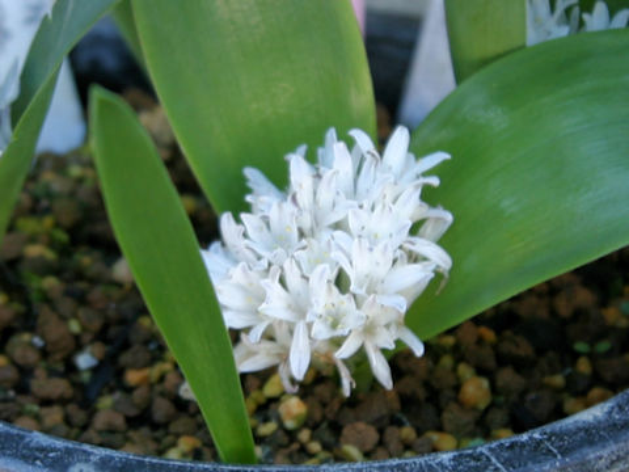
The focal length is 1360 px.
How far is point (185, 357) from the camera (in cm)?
20.0
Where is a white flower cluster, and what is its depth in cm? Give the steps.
Position in the image: (330, 258)
Edges: (239, 369), (433, 154)
Span in the image = √((433 − 239)² + (369 − 154)²) = 290 px
Physical span ≈ 4.8 cm
Depth = focal length × physical span ÷ span in the image = 1360 × 4.8 ÷ 290 = 22.5 cm
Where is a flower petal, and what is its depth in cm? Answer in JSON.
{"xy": [300, 352], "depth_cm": 21.9}
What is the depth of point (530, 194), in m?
0.226
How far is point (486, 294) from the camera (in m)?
0.223
